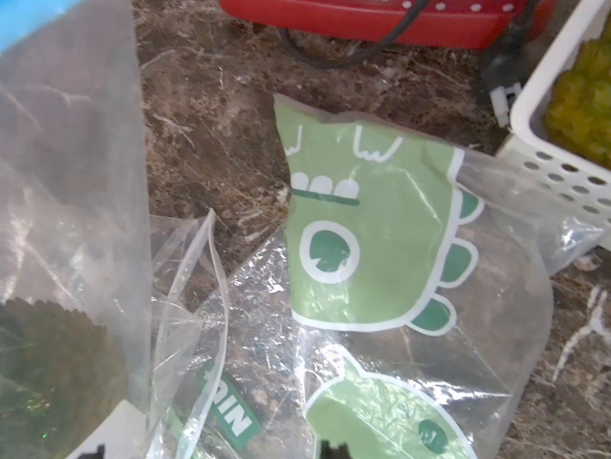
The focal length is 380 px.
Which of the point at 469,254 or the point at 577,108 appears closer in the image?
the point at 469,254

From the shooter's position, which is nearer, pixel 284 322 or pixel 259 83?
pixel 284 322

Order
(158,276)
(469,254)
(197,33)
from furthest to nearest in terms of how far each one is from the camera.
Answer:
1. (197,33)
2. (158,276)
3. (469,254)

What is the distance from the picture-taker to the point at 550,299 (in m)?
0.259

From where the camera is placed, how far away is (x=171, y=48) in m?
0.391

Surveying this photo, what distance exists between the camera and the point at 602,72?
279 mm

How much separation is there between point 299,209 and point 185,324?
13.7 cm

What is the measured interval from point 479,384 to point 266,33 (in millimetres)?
333

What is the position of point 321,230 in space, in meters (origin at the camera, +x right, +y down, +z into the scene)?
(0.008, 0.001, 0.283)

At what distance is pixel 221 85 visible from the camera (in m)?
0.378

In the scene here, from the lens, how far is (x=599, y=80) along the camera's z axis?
280mm

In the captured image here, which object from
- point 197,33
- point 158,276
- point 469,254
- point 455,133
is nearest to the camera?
point 469,254

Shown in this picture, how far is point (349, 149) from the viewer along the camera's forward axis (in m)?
0.261

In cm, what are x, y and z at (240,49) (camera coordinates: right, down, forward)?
(-6.9, -16.8, 38.7)

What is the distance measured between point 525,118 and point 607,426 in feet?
0.657

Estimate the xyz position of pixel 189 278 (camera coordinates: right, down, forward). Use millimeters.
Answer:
(-106, 41, 328)

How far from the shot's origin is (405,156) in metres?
0.248

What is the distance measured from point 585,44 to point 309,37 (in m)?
0.202

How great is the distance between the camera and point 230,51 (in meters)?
0.387

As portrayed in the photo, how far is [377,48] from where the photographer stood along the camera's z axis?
0.313m

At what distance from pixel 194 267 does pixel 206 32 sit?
9.14 inches

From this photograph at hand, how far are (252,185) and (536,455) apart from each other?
279mm

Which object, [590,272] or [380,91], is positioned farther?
[380,91]
